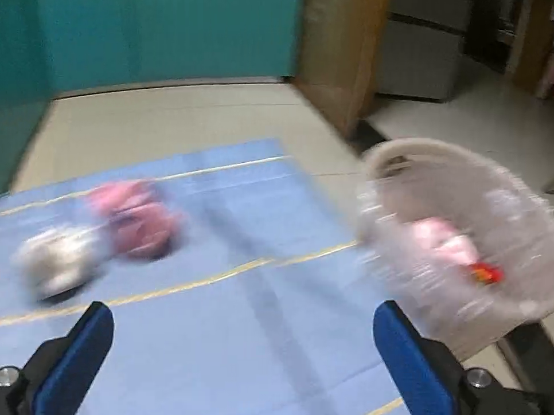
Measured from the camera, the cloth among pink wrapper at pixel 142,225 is 31.1 centimetres away.
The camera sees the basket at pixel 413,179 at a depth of 41.1 centimetres.
